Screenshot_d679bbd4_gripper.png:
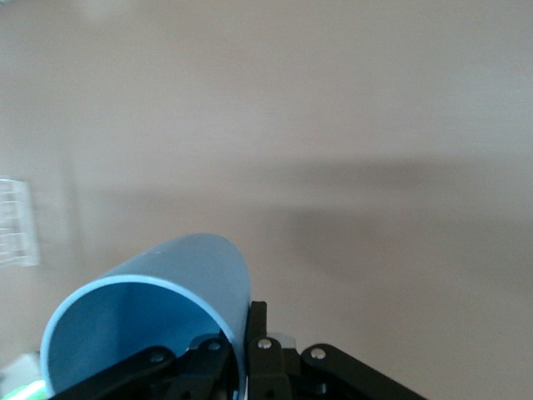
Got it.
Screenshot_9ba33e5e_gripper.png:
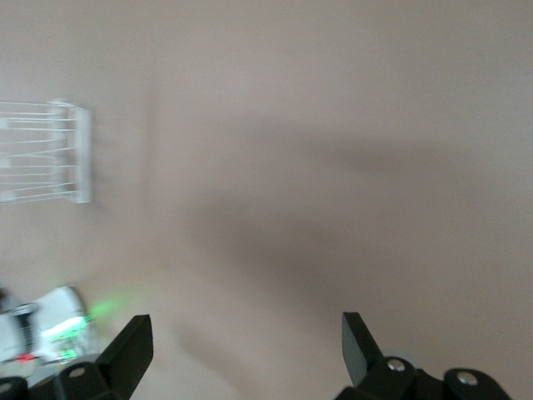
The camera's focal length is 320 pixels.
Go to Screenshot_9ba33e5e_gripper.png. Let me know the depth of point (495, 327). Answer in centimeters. Estimated at 35.9 cm.
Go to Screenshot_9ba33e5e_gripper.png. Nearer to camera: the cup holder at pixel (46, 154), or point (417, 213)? That would be point (417, 213).
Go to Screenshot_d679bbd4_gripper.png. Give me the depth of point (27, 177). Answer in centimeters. I'd estimate 82.3 cm.
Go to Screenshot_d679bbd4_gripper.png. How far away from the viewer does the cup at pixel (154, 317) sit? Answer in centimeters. That's 17.9 cm.
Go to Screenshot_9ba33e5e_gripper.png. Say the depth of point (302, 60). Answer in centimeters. It's about 43.1 cm away.
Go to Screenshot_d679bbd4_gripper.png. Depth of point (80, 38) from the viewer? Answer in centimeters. The depth is 60.3 cm.
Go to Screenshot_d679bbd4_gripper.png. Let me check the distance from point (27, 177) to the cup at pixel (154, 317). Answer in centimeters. I'd say 86.0 cm.
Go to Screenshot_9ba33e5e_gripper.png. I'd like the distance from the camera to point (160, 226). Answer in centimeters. About 65.6 cm from the camera.
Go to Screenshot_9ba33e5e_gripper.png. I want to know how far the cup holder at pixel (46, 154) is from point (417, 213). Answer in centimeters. Somewhere around 92.1 cm.
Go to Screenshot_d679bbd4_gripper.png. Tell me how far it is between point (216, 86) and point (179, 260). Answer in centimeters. roughly 36.9 cm
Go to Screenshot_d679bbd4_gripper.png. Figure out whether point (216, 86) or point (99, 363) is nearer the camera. Point (99, 363) is nearer.
